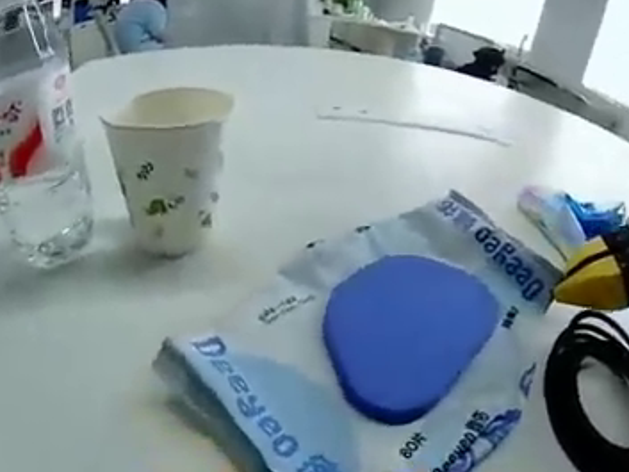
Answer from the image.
How much distance separates the camera from the point at (245,250) in cm?
=> 21.6 centimeters from the camera.
If you measured straight from the point at (417,47) to the point at (617,342) with a ruler, what would you get in cm?
=> Around 263.4 centimeters, point to point.
what depth is the point at (79,73) at
Report lengths in cm.
=> It's roughly 64.4 centimeters from the lens.
Estimate depth: the point at (248,462). Report lengths in cm.
=> About 11.6 centimeters.
Tell me if the point at (494,132) is beyond 90 centimeters from the camera. Reply YES or NO.
=> NO
